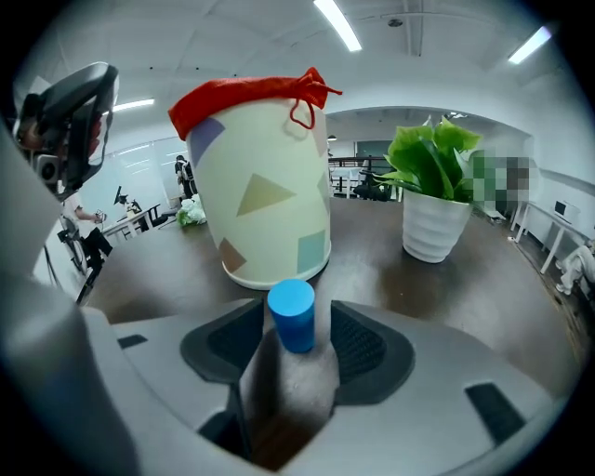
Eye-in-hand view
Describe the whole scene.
A gripper reaches over a dark tabletop in a bright white room with ceiling lights, with a blue object between its fingers. In front of it stand a cream bin patterned with coloured shapes and topped with red fabric, and a leafy green plant in a white pot. Desks, equipment and partly visible people are in the background.

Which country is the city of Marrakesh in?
Marrakesh is in Morocco.

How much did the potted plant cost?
The photo doesn't show what the plant cost, so I can't tell.

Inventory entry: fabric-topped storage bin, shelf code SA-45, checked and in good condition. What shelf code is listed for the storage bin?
SA-45

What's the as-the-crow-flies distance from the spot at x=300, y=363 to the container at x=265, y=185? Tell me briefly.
That's roughly 15 cm.

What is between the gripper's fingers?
A small blue cylindrical object

